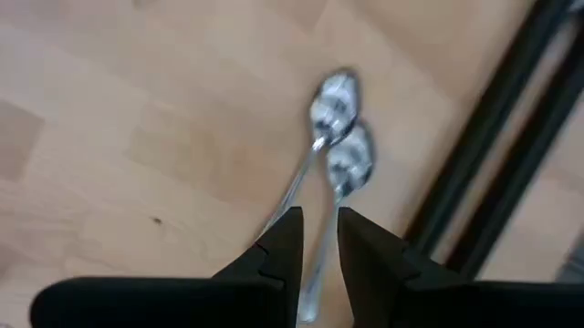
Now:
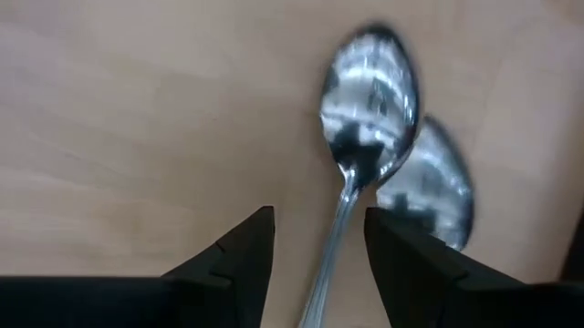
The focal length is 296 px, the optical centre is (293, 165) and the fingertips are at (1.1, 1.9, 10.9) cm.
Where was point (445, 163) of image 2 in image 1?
[364, 148]
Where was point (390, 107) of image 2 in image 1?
[344, 109]
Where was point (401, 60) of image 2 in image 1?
[355, 89]
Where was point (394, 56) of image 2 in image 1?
[352, 87]
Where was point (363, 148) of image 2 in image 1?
[328, 125]
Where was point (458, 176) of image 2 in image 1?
[368, 156]
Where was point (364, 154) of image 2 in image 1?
[328, 128]
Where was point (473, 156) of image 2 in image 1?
[380, 146]
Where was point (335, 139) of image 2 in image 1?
[317, 118]
